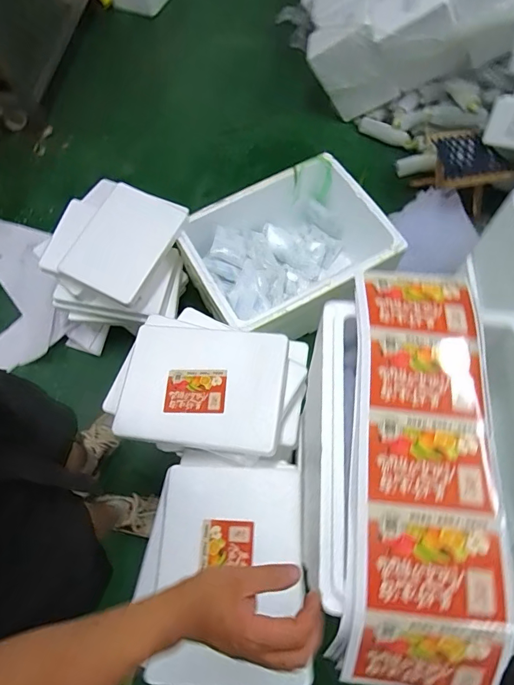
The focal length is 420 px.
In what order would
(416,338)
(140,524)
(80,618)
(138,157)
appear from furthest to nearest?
1. (138,157)
2. (140,524)
3. (416,338)
4. (80,618)

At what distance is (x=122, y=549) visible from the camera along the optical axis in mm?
1174

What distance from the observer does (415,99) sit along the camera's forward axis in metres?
1.752

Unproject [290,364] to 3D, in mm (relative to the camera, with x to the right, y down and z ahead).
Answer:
(78, 52, 967)

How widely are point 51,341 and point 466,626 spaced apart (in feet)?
4.676

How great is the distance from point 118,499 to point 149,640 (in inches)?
34.12

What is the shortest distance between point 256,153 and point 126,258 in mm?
961

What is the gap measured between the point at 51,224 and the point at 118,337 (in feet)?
2.083

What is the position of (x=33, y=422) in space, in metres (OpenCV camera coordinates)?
(-0.308, 0.110, 0.579)

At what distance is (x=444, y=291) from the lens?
0.551 meters

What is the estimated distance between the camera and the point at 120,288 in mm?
1227

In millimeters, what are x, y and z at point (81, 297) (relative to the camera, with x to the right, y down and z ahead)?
(-543, -140, 1301)

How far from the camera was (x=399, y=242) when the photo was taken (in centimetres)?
126.0

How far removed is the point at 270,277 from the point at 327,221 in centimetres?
34.5

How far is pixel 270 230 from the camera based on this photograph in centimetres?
151.4

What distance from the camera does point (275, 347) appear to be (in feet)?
2.981

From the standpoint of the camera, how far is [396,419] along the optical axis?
1.545 ft

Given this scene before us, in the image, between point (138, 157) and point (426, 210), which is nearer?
point (426, 210)

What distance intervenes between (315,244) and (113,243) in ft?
2.303

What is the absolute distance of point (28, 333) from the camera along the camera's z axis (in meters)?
1.532

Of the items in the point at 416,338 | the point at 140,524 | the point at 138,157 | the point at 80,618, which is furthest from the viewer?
the point at 138,157

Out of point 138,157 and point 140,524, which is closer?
point 140,524

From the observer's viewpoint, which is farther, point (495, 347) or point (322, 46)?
point (322, 46)
